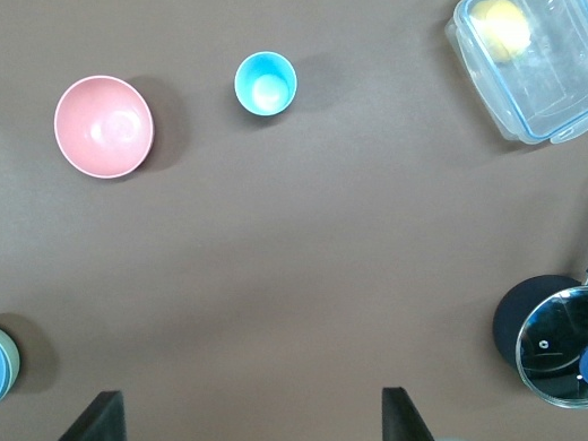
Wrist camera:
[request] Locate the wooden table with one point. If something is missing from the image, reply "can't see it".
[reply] can't see it
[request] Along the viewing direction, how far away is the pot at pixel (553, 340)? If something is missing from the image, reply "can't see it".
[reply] 57.9cm
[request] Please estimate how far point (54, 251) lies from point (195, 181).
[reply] 24.8cm
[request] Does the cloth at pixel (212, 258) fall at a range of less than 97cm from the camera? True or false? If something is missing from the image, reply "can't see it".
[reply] can't see it
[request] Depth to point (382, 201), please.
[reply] 63.7cm
